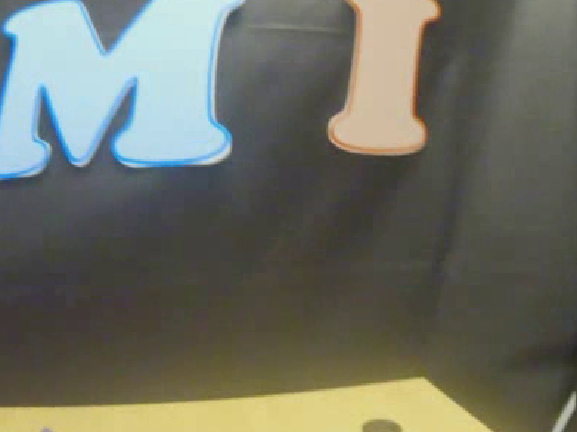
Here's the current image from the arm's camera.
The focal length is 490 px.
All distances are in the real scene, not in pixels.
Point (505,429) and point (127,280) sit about 65.5 cm from each other.
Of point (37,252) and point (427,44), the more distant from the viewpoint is point (427,44).
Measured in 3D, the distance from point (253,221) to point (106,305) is 23.6 cm.
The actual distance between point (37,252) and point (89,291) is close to 9.6 cm.
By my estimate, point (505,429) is 65.5 cm from the camera.
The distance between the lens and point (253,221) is 63.2 cm.
